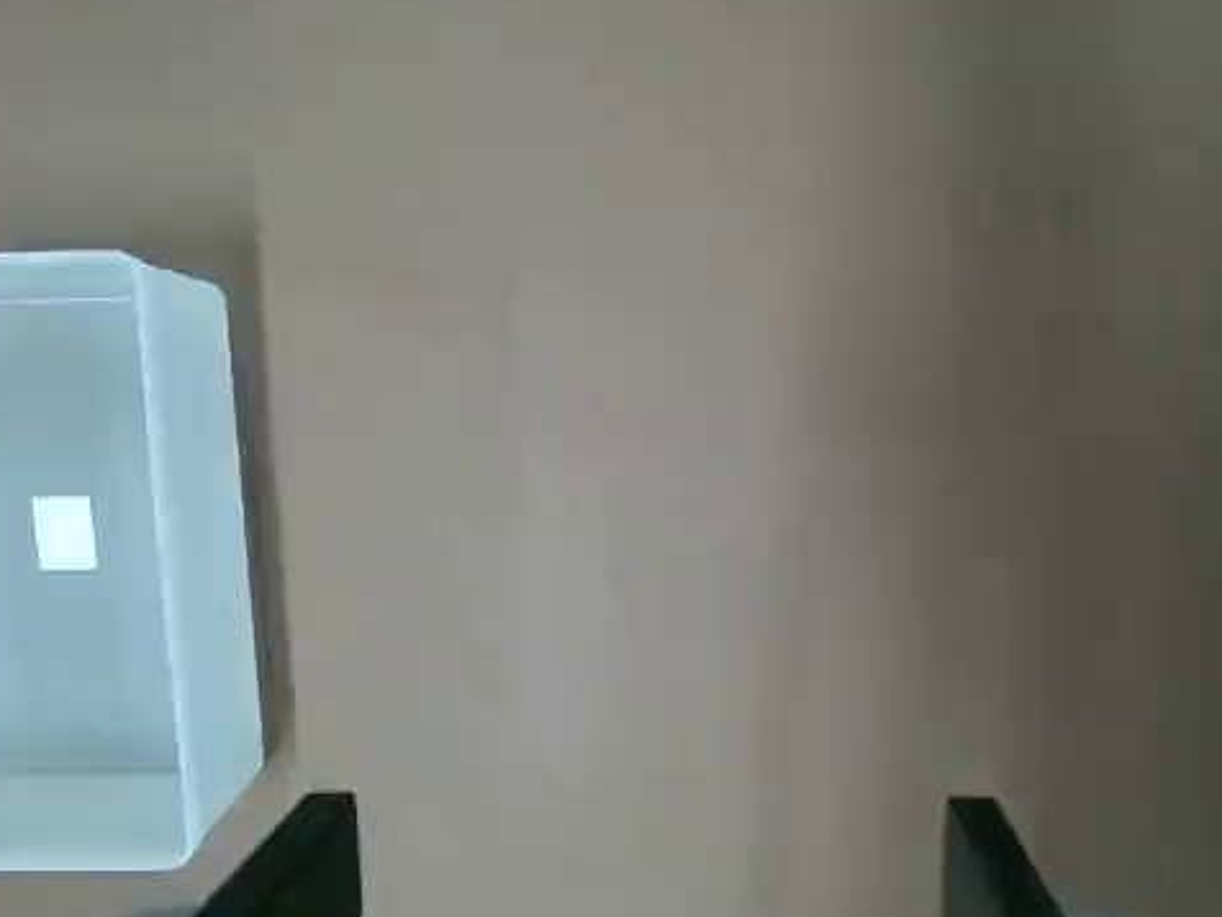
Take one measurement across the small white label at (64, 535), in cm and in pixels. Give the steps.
Physical size ≈ 4.7 cm
Edges: (64, 497), (64, 571)
Size in the image = 571 - 497 = 74 px
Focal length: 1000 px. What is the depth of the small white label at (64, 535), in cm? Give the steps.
Depth = focal length * physical size / size in the image = 1000 * 4.7 / 74 = 63.5 cm
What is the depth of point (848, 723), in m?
0.615
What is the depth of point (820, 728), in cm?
61.6
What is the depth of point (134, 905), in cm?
64.5
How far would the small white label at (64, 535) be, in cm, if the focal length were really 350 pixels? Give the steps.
Depth = focal length * physical size / size in the image = 350 * 4.7 / 74 = 22.2 cm
